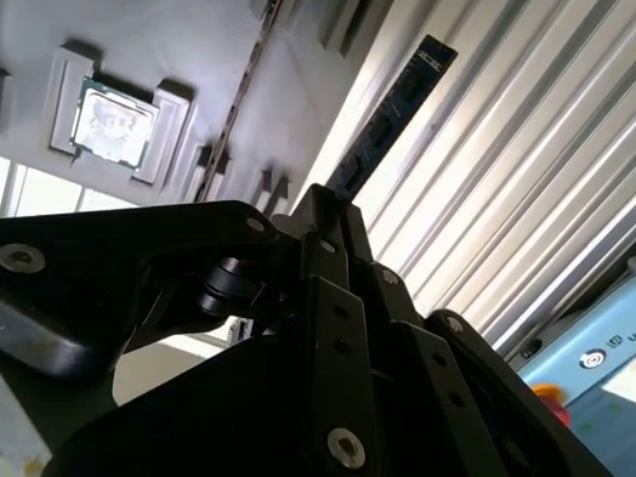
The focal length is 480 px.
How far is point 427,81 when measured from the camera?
12.9 centimetres

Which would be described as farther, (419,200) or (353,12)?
(419,200)

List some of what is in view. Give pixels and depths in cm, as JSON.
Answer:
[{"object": "ram", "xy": [391, 115], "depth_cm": 13.7}]

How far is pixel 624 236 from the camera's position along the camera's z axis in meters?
0.313

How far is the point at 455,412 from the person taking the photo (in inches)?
3.10

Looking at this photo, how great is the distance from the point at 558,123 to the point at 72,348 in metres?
0.276

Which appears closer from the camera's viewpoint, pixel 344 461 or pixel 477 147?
pixel 344 461

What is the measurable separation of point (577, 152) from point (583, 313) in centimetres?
10.3

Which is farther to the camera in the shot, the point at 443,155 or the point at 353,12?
the point at 443,155

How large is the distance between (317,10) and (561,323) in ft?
0.838

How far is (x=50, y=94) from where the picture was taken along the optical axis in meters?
0.228

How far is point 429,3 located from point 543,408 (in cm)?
19.9

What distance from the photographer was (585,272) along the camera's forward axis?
0.326 m

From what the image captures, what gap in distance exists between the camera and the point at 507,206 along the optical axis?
295 mm

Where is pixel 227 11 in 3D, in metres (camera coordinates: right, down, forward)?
(-0.042, -0.107, 0.223)

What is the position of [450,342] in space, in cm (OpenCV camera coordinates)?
(3.1, 2.4, 11.2)

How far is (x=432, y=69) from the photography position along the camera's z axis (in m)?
0.128

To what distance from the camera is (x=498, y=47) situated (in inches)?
9.68
